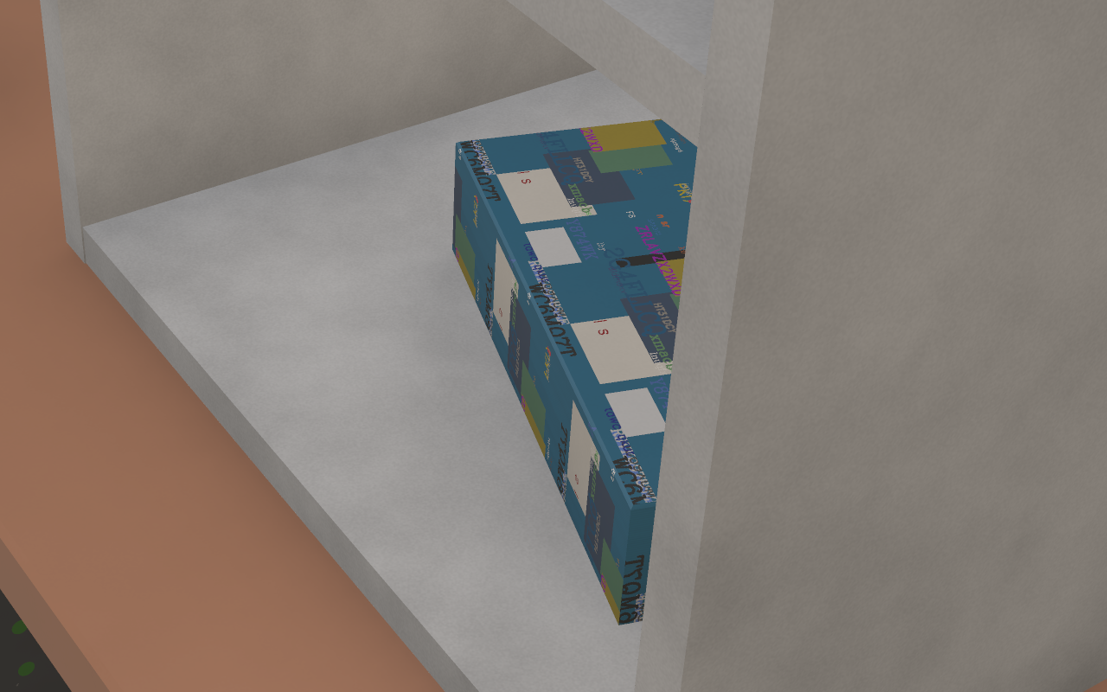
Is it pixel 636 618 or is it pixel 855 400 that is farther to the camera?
pixel 636 618

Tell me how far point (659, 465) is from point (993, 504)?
8.6 cm

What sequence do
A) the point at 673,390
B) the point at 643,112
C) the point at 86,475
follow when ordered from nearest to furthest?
the point at 673,390 < the point at 86,475 < the point at 643,112

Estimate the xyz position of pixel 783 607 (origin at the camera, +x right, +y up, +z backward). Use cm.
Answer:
(4.4, -5.0, -39.4)

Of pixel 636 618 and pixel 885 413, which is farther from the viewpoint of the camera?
pixel 636 618

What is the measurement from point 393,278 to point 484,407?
0.063 metres

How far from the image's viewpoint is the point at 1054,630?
469 mm

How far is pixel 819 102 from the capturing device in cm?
31.7

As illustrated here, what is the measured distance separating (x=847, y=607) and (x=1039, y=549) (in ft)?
0.192

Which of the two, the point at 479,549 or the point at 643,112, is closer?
the point at 479,549

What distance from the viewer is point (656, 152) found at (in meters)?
0.582

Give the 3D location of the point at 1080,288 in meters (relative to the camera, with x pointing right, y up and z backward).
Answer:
(0.101, 0.011, -0.393)

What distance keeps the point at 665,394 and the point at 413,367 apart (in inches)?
3.61

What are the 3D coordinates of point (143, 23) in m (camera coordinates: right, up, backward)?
(-0.115, 0.090, -0.578)

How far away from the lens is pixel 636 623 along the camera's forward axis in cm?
48.9

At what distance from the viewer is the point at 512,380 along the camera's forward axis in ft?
1.821

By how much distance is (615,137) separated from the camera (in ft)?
1.925

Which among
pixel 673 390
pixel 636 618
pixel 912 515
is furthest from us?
pixel 636 618

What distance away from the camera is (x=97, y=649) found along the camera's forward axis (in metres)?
0.494

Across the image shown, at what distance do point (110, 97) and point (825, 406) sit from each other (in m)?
0.293

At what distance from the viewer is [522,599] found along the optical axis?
49.3 centimetres

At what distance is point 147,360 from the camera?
58.2 centimetres

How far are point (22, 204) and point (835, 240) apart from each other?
36.8cm
